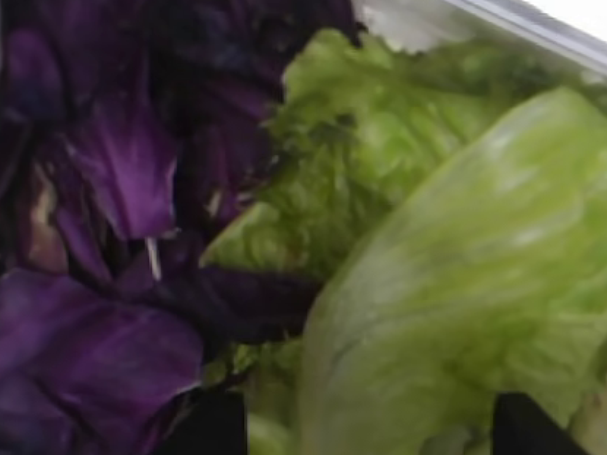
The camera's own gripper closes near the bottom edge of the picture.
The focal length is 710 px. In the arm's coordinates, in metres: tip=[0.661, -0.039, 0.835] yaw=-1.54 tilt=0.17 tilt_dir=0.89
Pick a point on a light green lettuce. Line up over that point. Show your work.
Light green lettuce: pixel (484, 303)
Going straight down, the gripper lands at: (378, 414)
Gap right in the image ≈ 0.018 m
Gap up in the image ≈ 0.022 m
Image right, in the arm's axes = (cos(yaw), sin(yaw)) = (cos(-1.54), sin(-1.54)) = (0.031, -1.000)
Image up, in the arm's axes = (-sin(yaw), cos(yaw)) = (1.000, 0.031)
Move = gap right × image right + gap up × image up = 0.018 × (0.031, -1.000) + 0.022 × (1.000, 0.031) = (0.023, -0.017) m
Target = tip + move = (0.661, -0.039) + (0.023, -0.017) = (0.684, -0.056) m
Length of the move = √(0.023² + (-0.017)²) = 0.029 m
Already lined up (within 0.02 m)? 0.029 ≥ 0.02, so no
